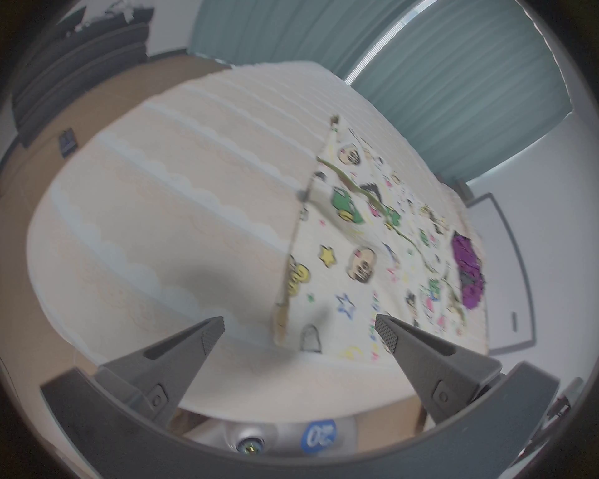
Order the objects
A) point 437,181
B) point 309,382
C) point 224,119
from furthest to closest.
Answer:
point 437,181 → point 224,119 → point 309,382

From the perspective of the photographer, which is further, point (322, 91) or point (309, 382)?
point (322, 91)

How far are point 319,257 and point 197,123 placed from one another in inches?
8.15

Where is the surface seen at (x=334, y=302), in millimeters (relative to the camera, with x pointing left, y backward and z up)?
(-33, -142, -58)

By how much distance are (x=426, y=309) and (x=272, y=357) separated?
0.27 m

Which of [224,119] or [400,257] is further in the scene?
[400,257]

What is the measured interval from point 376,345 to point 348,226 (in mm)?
137

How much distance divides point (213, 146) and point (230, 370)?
0.20 m

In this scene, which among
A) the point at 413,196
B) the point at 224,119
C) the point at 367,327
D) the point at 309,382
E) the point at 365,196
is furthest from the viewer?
the point at 413,196

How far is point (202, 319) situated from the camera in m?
0.09

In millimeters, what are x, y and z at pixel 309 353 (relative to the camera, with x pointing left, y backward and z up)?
(-8, -111, -90)

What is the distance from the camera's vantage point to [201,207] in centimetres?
11.8

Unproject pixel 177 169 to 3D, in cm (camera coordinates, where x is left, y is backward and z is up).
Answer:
(10.8, -11.7, 6.3)

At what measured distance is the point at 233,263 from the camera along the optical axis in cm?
11.5

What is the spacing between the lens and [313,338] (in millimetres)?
117

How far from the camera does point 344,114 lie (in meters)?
0.41

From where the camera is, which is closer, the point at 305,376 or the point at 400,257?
the point at 305,376

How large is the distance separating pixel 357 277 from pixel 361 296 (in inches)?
0.85

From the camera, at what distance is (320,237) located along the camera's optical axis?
162mm

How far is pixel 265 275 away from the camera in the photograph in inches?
4.85

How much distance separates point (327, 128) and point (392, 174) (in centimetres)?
20.5

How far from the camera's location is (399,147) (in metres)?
0.65

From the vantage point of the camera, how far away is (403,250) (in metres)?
0.24
